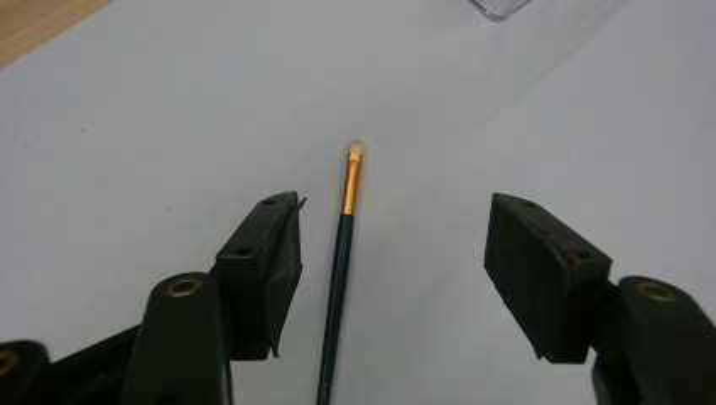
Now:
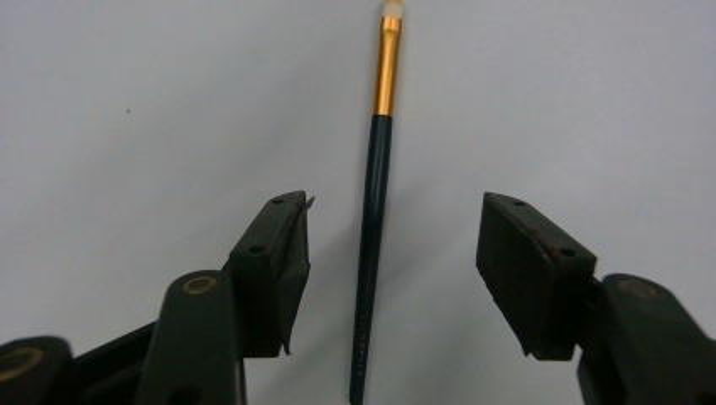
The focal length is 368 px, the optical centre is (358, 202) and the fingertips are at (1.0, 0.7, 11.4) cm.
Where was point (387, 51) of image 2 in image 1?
[351, 173]
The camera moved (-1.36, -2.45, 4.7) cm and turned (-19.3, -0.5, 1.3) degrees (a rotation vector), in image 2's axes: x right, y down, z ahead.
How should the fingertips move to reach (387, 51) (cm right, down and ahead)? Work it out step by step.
Same point in image 1: (351, 173)
Lens distortion: small
Corrected for the turn = (351, 173) rotated by (19.3, 0.5, -1.3) degrees = (352, 40)
Parallax in x = 352 - 387 = -35 px
Pixels from centre = 352 - 358 = -6 px
Depth = (focal length * move right - pixels from centre * move ahead) / parallax = (368 * (-1.36) - (-6) * 4.7) / (-35) = (-500.48 - (-28.2)) / (-35) = -472.28 / (-35) = 13.5 cm
Right of the camera = (x - centre x) * depth / focal length = (387 - 358) * 13.5 / 368 = 1.1 cm
Down from the camera = (y - centre y) * depth / focal length = (51 - 202) * 13.5 / 368 = -5.5 cm
Offset = (right, down, depth) - fingertips = (1.1, -5.5, 13.5) - (1.0, 0.7, 11.4) = (0.1, -6.2, 2.1) cm
Would closing now pinch that exact spot? no
